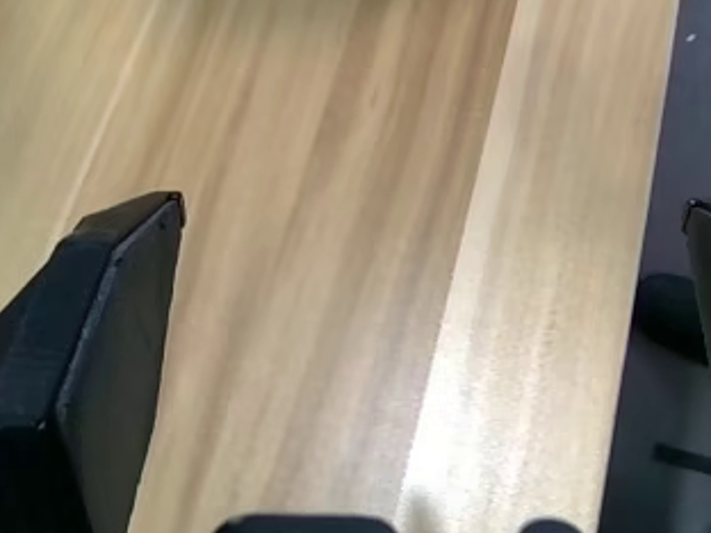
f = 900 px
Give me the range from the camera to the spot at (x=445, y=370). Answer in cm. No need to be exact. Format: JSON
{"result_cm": 26}
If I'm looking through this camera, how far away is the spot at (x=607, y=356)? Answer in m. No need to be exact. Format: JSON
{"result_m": 0.25}
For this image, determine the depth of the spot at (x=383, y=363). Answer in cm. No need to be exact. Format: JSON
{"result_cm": 27}
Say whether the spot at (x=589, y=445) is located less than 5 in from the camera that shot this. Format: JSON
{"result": false}
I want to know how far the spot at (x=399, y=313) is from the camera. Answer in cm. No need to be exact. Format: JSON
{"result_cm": 27}
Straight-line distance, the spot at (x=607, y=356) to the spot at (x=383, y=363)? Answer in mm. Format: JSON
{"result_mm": 63}
